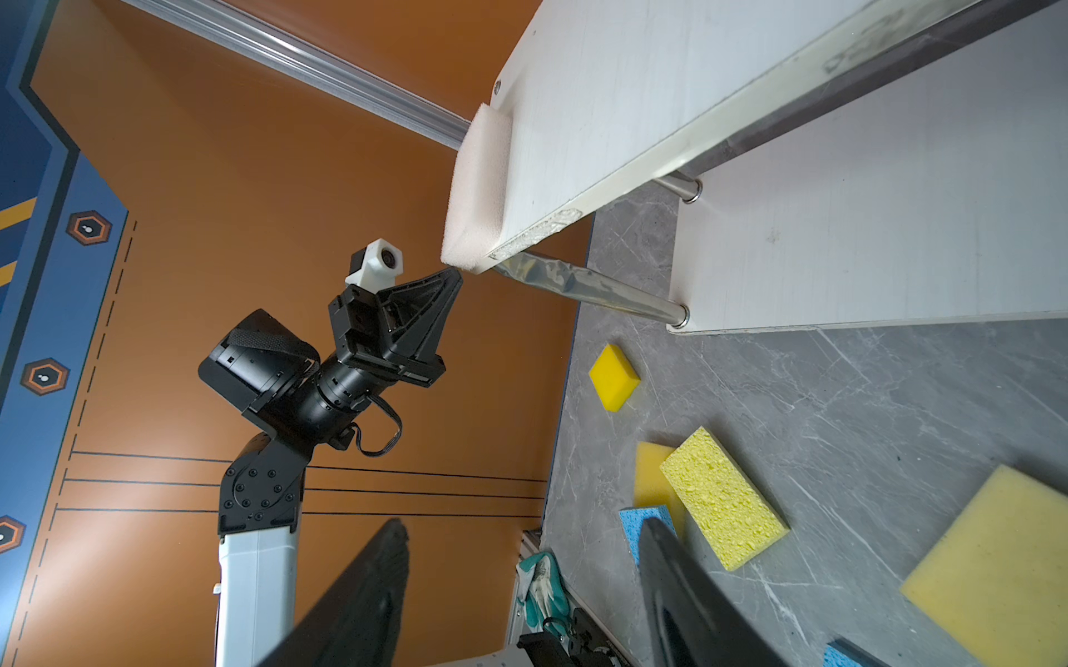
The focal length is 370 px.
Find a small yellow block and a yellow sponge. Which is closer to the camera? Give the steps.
Small yellow block: pixel (613, 376), depth ≈ 62.1 cm
Yellow sponge: pixel (740, 524), depth ≈ 39.7 cm
Compare the depths: 39.7 < 62.1
Closer: yellow sponge
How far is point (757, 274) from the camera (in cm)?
39.3
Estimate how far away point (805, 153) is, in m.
0.375
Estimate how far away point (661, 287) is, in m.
0.604
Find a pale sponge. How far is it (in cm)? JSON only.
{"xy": [480, 172], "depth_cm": 28.8}
